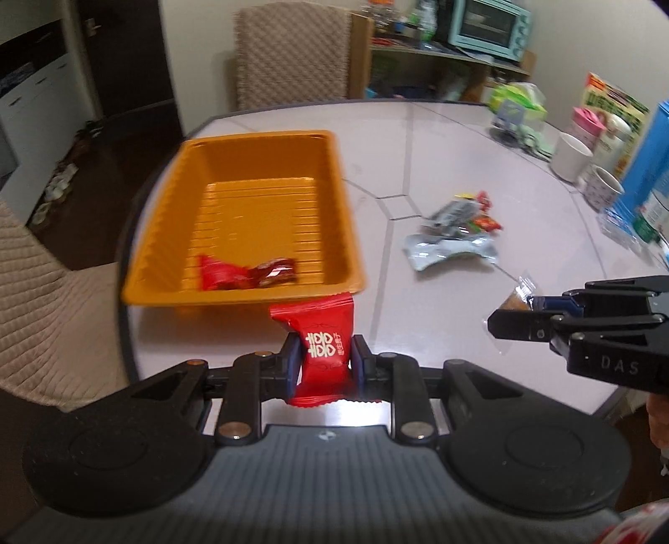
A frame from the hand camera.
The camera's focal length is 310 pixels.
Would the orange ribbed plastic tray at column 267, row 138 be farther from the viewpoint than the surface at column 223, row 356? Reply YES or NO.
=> YES
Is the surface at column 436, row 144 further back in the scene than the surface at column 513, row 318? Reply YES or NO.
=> YES
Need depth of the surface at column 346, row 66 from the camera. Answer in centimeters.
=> 107 cm from the camera.
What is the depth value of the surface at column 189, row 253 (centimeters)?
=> 35 cm, roughly.
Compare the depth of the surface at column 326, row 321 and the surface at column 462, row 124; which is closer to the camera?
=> Pretty sure it's the surface at column 326, row 321.
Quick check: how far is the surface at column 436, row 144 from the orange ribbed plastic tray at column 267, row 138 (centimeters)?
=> About 33 cm.
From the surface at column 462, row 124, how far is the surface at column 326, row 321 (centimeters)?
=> Looks like 66 cm.
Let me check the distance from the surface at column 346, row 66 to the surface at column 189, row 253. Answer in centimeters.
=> Around 109 cm, point to point.
